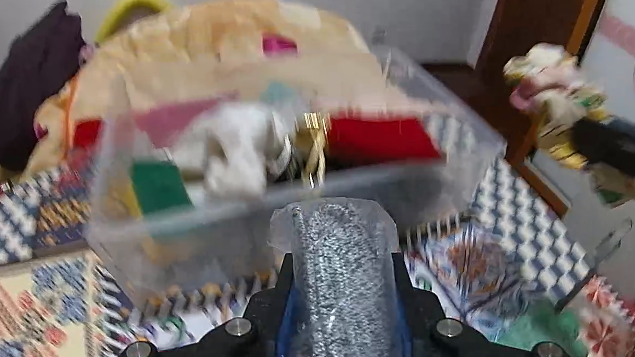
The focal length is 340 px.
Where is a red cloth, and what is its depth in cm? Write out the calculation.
Location: (355, 140)
Endpoints: (328, 140), (432, 140)
Size in pixels = 432 - 328 = 104 px
Actual size ~ 6.3 cm
Distance from the camera = focal length * actual size / size in pixels = 340 * 6.3 / 104 = 20.6 cm
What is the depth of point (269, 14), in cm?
72.7
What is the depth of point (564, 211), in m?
1.24
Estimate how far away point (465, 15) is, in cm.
200.3
